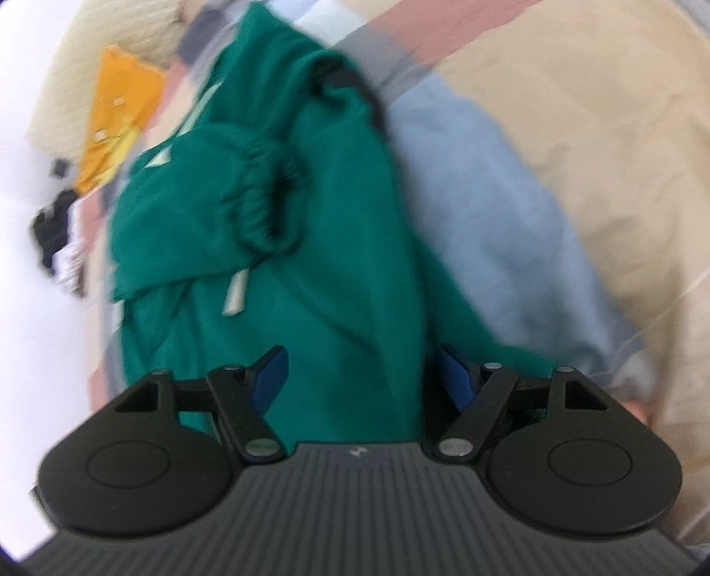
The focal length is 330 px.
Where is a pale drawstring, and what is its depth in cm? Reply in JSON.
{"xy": [235, 295], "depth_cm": 26.3}
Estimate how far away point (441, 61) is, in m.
0.225
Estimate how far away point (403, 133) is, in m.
0.227
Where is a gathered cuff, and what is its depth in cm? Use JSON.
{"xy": [266, 200], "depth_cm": 25.1}
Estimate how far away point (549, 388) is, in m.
0.076
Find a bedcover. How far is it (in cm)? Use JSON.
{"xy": [511, 213], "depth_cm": 16.7}
